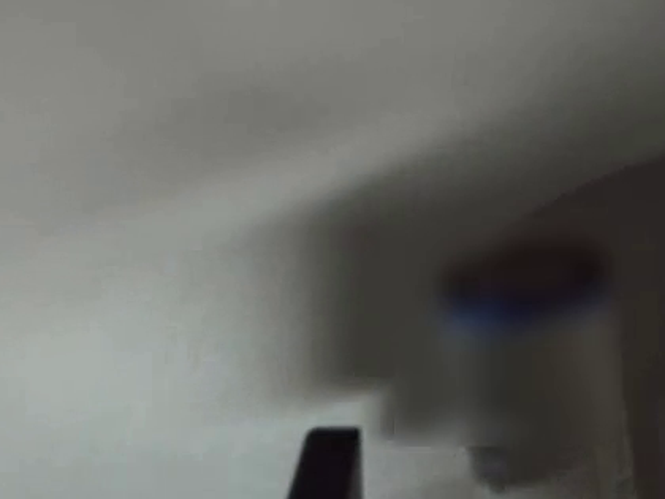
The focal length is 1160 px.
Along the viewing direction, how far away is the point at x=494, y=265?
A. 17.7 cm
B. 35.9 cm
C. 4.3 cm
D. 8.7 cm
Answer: A
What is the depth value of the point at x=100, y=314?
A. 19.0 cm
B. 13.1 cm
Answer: A
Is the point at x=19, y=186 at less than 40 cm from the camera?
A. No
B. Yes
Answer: B
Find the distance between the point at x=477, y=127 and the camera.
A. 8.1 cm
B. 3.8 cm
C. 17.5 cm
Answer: C
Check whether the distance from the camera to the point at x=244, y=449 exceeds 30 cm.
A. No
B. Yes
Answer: A
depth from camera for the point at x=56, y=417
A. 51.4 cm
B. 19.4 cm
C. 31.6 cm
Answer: B
